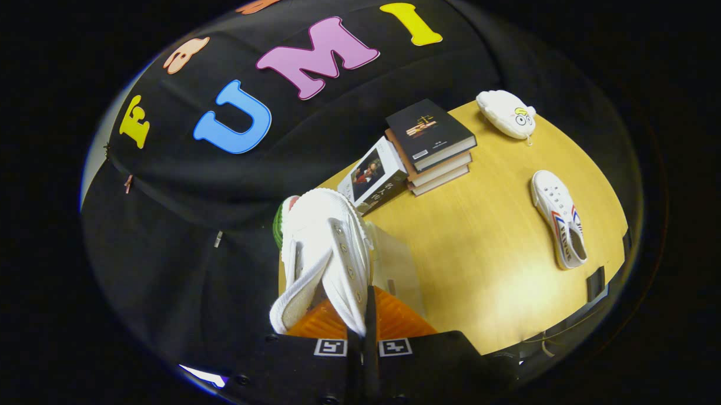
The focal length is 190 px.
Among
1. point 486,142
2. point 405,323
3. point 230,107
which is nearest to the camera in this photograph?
point 405,323

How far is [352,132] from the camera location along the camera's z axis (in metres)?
0.761

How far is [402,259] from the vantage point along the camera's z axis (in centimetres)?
37.1

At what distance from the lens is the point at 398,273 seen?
12.85 inches

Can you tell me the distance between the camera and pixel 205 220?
0.847 m

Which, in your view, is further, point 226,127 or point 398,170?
point 226,127

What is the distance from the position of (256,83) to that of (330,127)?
382 mm

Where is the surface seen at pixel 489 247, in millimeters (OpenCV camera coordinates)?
(273, 106, 330)

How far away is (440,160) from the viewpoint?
419mm

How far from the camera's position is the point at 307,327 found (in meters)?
0.077

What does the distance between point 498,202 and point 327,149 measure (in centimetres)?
68.5

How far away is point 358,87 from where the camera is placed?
609 mm

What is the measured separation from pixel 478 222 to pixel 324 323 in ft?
1.350

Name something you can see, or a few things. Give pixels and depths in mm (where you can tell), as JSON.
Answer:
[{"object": "white plush toy", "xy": [505, 114], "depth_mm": 347}, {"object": "white canvas shoe", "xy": [323, 253]}, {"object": "storage box", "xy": [393, 269], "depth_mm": 314}, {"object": "slanted book", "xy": [373, 179], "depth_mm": 514}]

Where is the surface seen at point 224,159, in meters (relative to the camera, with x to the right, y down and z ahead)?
(-0.615, -0.231, 0.694)

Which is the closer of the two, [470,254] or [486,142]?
[470,254]

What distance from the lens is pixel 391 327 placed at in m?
0.079

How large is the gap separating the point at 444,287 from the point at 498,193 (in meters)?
0.278
